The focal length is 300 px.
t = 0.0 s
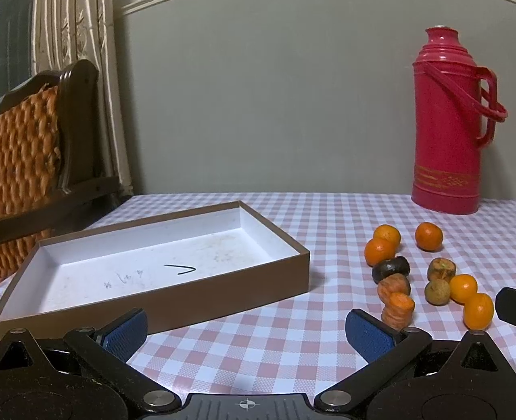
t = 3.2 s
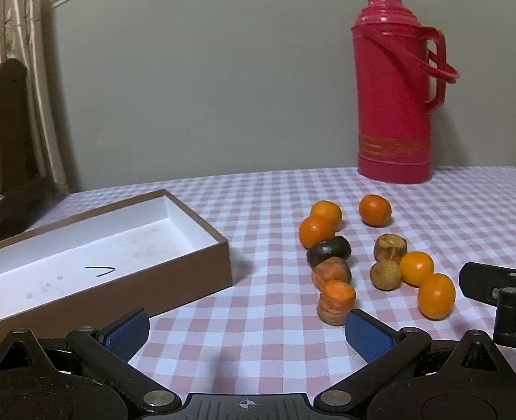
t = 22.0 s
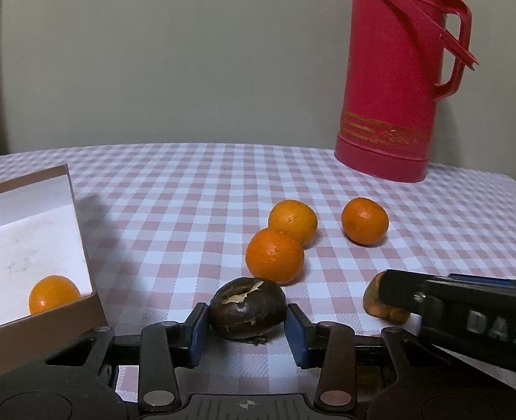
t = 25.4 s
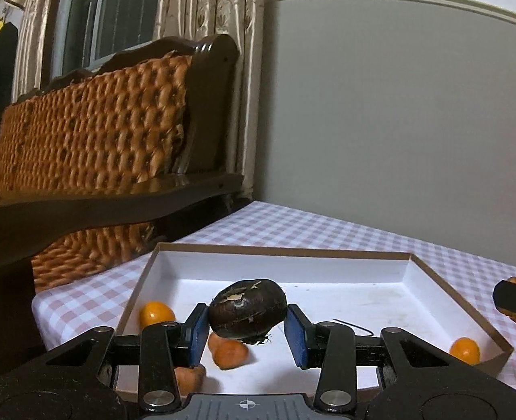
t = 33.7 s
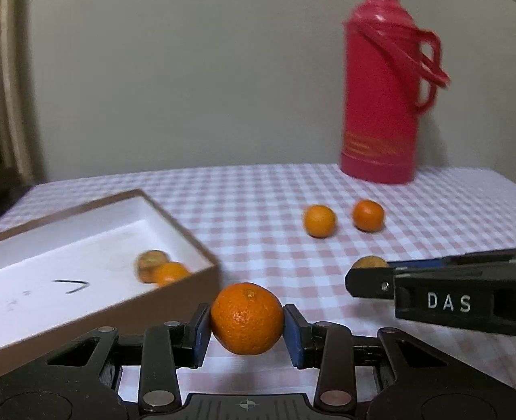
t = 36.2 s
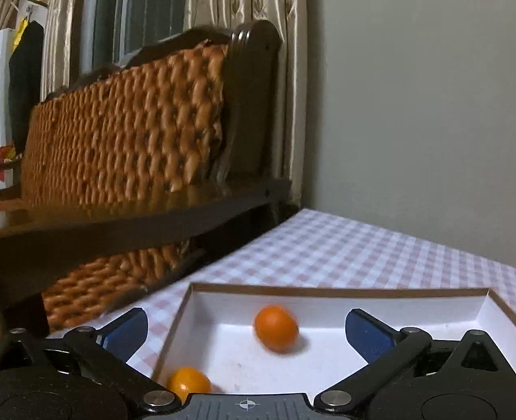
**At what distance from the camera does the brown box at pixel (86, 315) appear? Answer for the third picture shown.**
11.8 cm

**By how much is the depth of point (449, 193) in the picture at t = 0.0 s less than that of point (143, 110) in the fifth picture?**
8.9 cm

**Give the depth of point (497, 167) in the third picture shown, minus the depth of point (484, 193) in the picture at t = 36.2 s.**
8.9 cm

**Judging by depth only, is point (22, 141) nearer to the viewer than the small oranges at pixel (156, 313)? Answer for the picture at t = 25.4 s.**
No

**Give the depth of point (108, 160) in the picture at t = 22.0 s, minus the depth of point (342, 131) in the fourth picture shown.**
-23.8 cm

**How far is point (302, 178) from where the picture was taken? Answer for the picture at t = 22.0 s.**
37.5 cm

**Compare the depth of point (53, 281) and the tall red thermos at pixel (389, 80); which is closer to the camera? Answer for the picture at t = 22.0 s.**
Point (53, 281)

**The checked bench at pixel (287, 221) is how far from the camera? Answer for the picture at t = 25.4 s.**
60.0 cm

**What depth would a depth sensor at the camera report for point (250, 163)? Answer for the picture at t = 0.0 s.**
72.3 cm

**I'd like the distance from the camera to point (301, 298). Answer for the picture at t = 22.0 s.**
18.8 cm

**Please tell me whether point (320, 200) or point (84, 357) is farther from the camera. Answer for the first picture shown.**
Point (320, 200)

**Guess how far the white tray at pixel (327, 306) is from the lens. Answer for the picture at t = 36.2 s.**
26.2 cm

